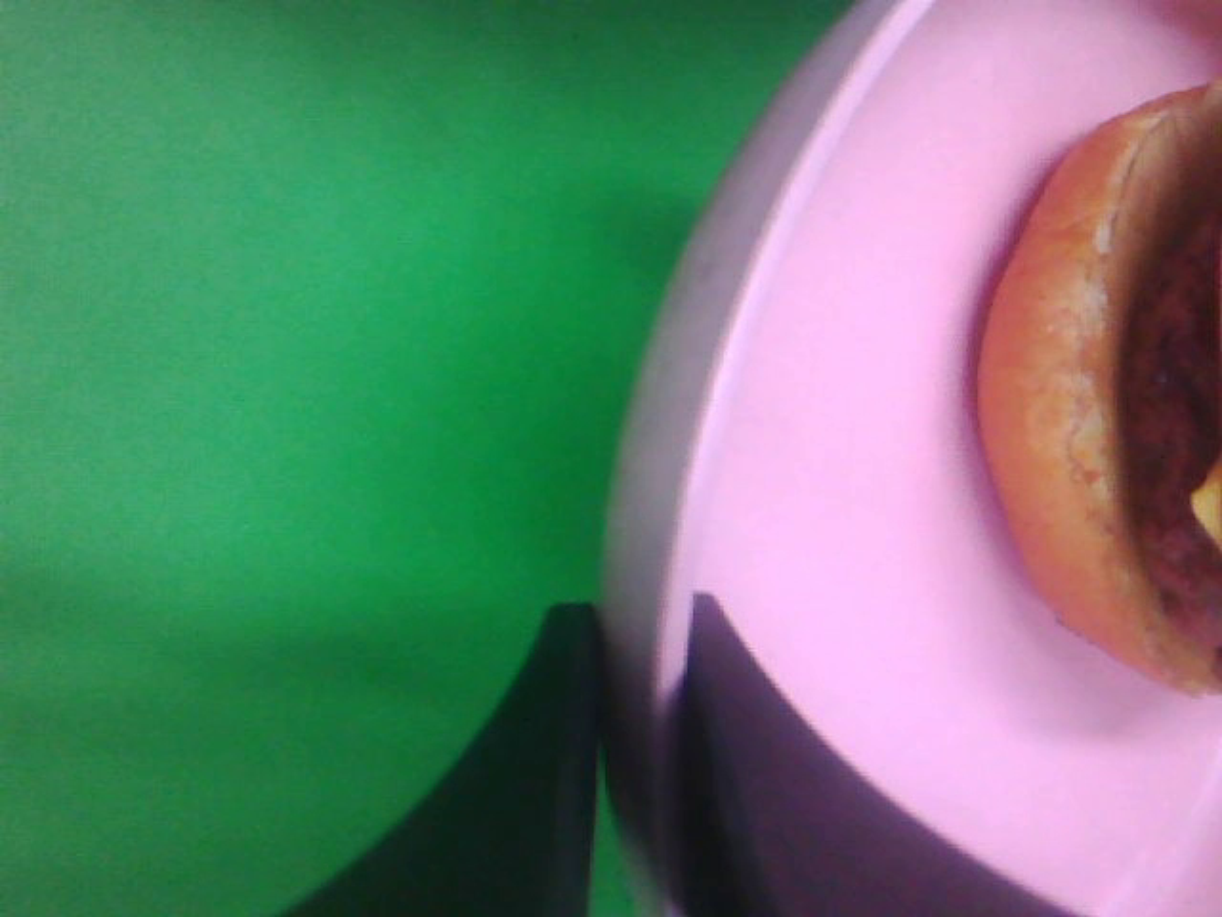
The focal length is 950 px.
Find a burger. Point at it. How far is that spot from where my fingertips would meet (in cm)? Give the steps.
Where the fingertips would meet: at (614, 673), depth: about 12.0 cm
Burger: at (1098, 438), depth: about 15.1 cm
Ahead = object depth - fingertip depth = 15.1 - 12.0 = 3.1 cm
Right of the fingertips: about 7.6 cm
Down from the fingertips: about -2.9 cm
Straight-line distance = sqrt(ahead^2 + right^2 + down^2) = sqrt(3.1^2 + 7.6^2 + (-2.9)^2) = 8.7 cm
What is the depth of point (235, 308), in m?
0.20
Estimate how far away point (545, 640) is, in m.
0.11
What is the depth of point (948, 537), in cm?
16.6
